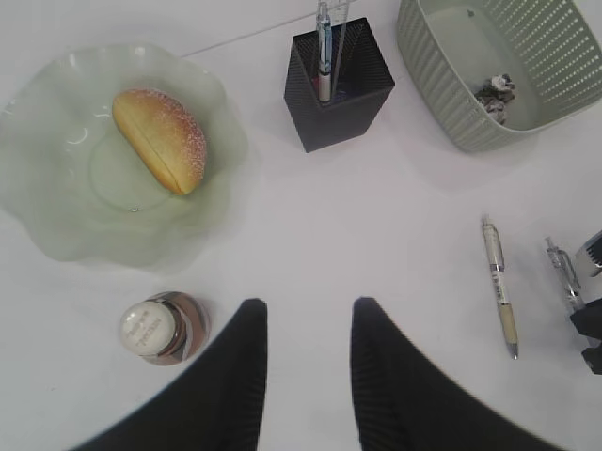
### Could you estimate how far the coffee at (151, 327) is from the camera? Reply in plain English.
From where the picture was taken, the coffee at (151, 327) is about 11.1 in away.

### depth from camera for point (147, 206)
Reply in plain English.
Point (147, 206) appears at a camera distance of 18.1 in.

### Point (204, 228) vs point (59, 46), which is nearer the lens? Reply in plain English.
Of point (204, 228) and point (59, 46), the lower depth value goes to point (204, 228).

### What is the distance between the camera and point (216, 421)? Reply in plain English.
Seen from the camera, point (216, 421) lies at a depth of 2.7 in.

### Guess how far point (499, 160) is from the lens. Reply in plain English.
Looking through the camera, point (499, 160) is about 20.4 in away.

### Find the depth of point (329, 233). Reply in plain English.
The camera's distance to point (329, 233) comes out to 18.8 in.

### Quick one: depth of point (71, 318)? Reply in plain English.
From where the picture was taken, point (71, 318) is about 17.0 in away.

